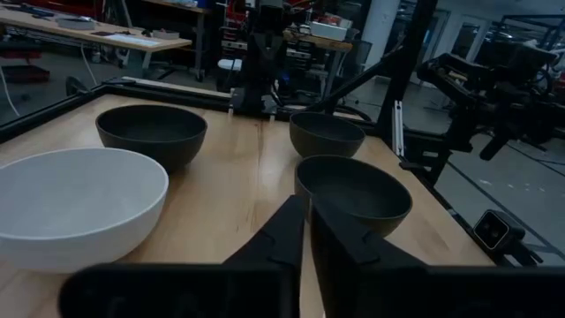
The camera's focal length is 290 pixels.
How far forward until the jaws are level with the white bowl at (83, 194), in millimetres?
The remaining forward travel before the fingers are even with the white bowl at (83, 194) is 179 millimetres.
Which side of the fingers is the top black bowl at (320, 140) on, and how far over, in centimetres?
The side offset from the fingertips to the top black bowl at (320, 140) works out to 5.1 centimetres right.
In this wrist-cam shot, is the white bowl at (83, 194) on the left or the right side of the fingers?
To reach the white bowl at (83, 194), the hand has to go left.
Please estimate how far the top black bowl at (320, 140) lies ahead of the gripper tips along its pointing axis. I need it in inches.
The axial distance from the jaws to the top black bowl at (320, 140) is 14.8 inches.
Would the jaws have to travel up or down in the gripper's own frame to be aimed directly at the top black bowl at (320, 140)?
In the gripper's frame, the vertical direction toward the top black bowl at (320, 140) is down.
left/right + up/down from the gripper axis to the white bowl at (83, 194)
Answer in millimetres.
The in-plane displacement from the gripper axis to the white bowl at (83, 194) amounts to 228 millimetres left and 83 millimetres down.
